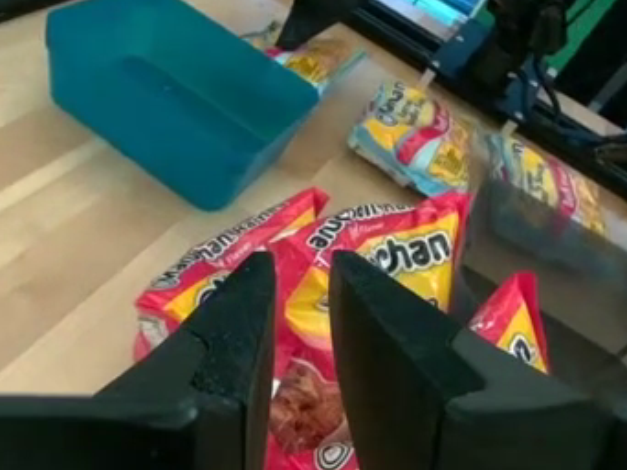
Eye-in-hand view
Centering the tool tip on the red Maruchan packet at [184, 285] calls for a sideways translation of 0.036 meters left.
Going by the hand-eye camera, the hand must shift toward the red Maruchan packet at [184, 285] down.
